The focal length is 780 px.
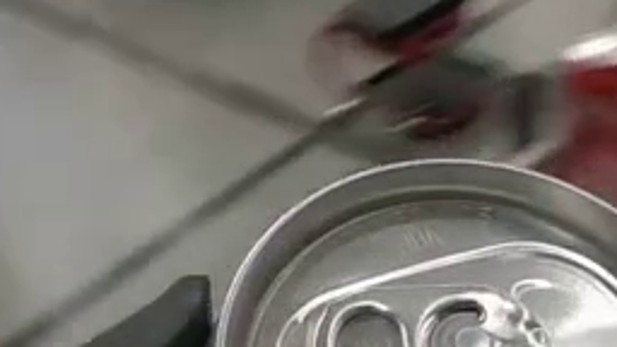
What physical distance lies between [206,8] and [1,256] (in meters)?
1.730

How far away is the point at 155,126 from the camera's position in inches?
111.16

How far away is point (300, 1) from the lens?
3.543 meters

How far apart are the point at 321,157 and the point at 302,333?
93.46 inches

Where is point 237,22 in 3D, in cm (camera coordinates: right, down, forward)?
(-30.1, -65.9, 349.0)

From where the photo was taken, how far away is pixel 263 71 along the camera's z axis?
9.946 ft

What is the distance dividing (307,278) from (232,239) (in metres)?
2.101

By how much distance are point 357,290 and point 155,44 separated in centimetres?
344.0

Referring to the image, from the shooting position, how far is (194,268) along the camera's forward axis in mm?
2113

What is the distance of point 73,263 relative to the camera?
88.23 inches

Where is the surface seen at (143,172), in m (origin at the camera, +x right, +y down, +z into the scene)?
(-0.520, -0.002, 2.568)

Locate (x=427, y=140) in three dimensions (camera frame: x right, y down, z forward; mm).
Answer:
(376, -100, 2409)

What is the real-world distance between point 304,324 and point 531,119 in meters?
0.617

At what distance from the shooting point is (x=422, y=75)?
257.0 centimetres

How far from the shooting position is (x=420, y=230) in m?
0.103

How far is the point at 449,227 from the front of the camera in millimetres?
104

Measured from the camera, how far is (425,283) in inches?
3.81
